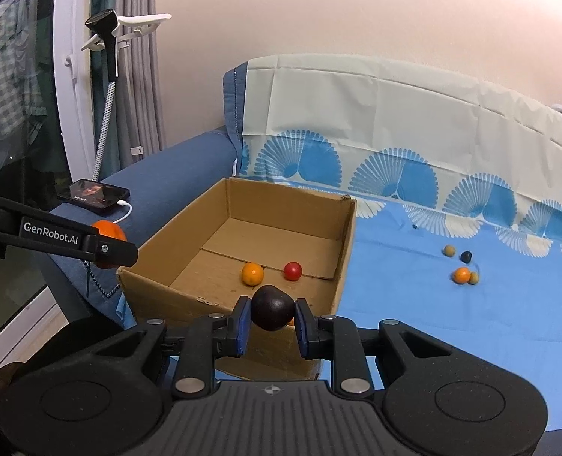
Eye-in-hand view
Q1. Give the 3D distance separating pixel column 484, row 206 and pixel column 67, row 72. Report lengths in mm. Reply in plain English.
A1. Just about 1617 mm.

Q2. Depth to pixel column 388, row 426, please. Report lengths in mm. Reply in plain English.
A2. It's roughly 42 mm from the lens.

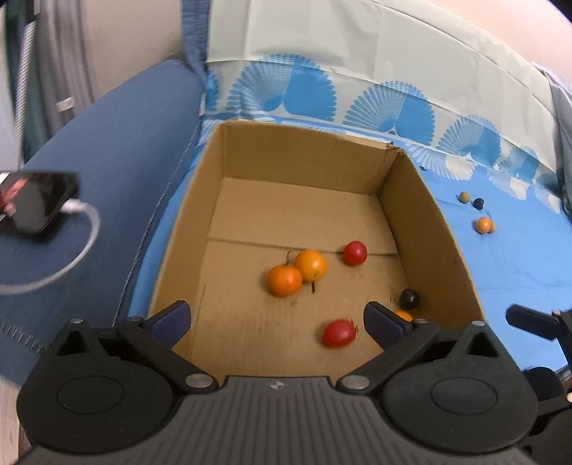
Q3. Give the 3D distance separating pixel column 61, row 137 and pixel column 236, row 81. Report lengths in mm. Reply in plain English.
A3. Just about 407 mm.

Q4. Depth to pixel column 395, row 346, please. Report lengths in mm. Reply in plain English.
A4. It's roughly 76 mm from the lens.

